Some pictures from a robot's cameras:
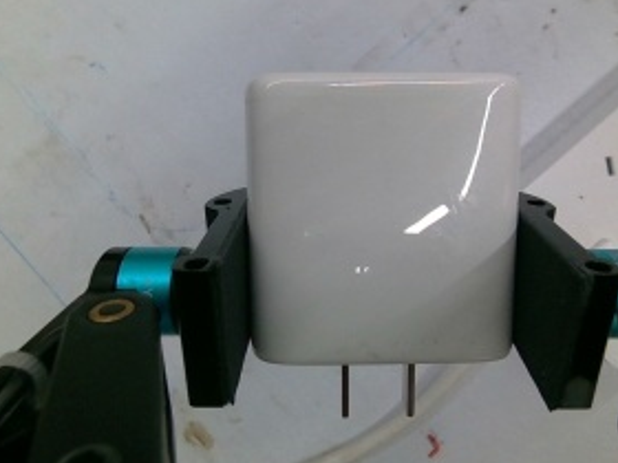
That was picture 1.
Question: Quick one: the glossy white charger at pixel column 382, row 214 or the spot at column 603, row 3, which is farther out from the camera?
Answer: spot at column 603, row 3

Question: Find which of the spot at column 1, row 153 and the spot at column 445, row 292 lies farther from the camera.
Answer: spot at column 1, row 153

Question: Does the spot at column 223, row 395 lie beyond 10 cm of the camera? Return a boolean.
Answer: False

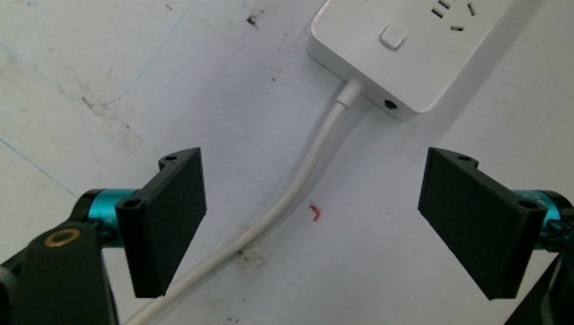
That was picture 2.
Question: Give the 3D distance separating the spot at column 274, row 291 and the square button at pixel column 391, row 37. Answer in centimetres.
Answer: 17.4

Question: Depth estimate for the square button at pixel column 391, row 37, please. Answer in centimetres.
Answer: 16.6

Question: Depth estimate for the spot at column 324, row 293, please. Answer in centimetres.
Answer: 19.5

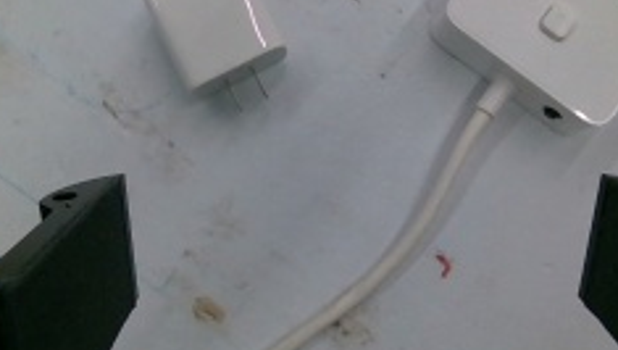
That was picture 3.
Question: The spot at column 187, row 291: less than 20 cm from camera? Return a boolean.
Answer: False

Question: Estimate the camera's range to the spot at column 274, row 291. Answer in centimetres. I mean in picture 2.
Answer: 19.6

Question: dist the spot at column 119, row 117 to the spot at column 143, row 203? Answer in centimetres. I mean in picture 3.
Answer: 4.2

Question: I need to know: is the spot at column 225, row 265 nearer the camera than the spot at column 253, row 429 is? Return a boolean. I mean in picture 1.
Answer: True

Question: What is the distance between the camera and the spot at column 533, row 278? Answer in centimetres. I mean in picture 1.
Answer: 8.3

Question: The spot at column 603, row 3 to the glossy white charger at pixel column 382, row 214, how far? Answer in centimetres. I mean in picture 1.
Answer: 20.3

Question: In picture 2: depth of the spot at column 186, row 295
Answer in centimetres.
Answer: 19.7

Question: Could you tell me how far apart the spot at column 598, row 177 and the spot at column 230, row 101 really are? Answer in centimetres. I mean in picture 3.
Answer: 17.7

